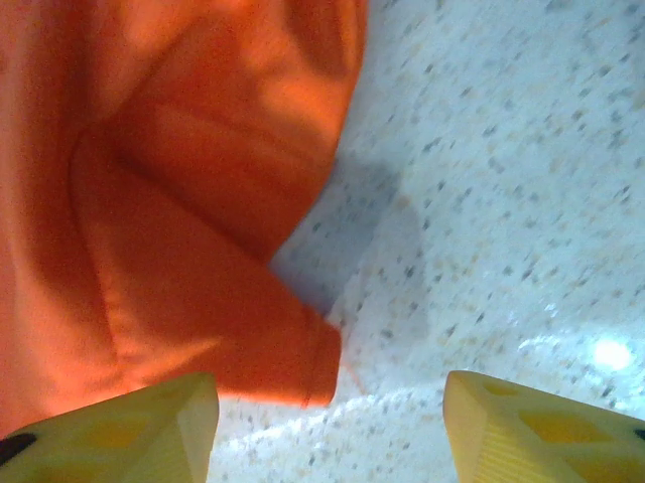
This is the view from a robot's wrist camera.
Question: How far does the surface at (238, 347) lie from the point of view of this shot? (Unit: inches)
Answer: 4.5 inches.

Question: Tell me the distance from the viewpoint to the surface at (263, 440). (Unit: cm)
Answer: 15.0 centimeters.

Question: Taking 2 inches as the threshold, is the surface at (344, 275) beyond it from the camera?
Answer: Yes.

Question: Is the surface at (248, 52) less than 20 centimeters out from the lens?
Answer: Yes.

